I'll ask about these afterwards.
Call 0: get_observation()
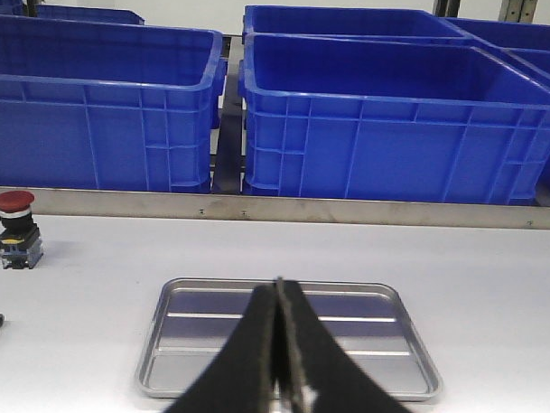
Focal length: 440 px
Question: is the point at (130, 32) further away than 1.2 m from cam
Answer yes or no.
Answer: no

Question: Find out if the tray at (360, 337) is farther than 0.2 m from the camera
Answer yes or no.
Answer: yes

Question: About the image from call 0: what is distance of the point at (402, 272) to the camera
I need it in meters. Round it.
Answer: 0.51 m

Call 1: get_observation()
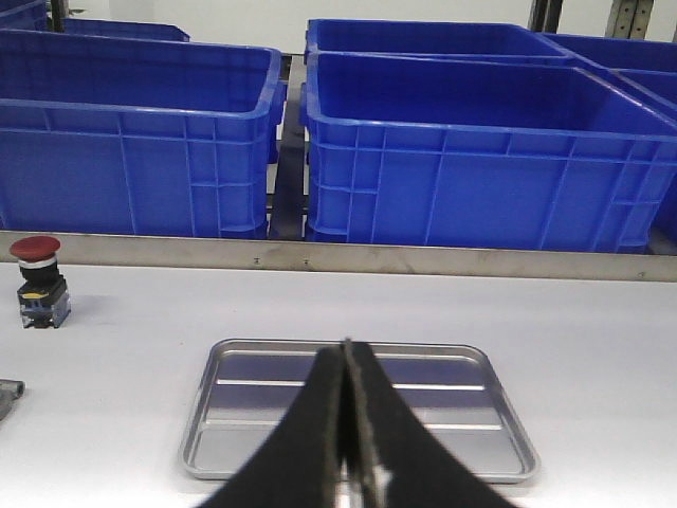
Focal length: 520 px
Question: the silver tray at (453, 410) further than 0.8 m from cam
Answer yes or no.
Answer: no

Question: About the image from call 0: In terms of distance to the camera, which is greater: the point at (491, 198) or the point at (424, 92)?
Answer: the point at (424, 92)

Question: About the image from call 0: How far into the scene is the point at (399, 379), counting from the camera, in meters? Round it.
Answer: 0.36 m

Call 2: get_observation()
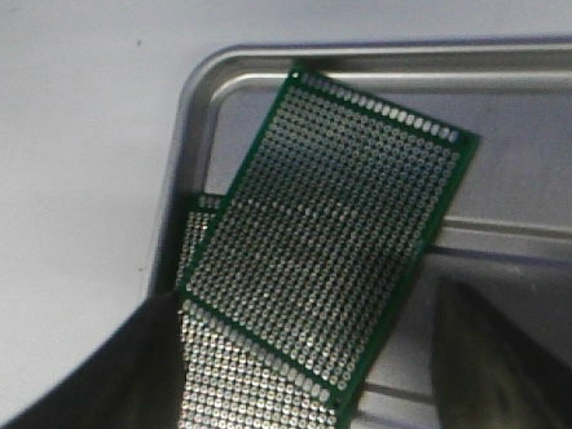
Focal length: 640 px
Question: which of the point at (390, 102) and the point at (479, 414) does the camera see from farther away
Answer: the point at (390, 102)

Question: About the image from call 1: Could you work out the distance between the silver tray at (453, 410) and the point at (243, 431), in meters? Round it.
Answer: 0.16 m

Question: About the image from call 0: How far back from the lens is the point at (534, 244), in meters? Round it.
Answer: 0.60 m

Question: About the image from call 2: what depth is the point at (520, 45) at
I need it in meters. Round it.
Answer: 0.17 m

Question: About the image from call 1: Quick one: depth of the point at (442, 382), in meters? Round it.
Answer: 0.43 m

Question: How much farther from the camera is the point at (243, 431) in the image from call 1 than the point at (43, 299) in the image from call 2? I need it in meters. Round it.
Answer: 0.15 m

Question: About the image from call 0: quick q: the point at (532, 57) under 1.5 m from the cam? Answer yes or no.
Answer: yes

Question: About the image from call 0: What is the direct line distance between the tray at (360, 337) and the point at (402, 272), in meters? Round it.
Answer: 0.14 m

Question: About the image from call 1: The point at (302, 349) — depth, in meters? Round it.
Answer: 0.46 m

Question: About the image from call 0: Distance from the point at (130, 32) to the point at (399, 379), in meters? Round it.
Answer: 0.69 m

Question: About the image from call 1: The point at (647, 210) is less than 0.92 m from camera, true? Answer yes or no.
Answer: yes

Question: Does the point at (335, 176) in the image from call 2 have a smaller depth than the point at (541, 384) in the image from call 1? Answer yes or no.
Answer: yes

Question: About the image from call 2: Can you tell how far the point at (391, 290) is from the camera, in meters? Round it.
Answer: 0.17 m

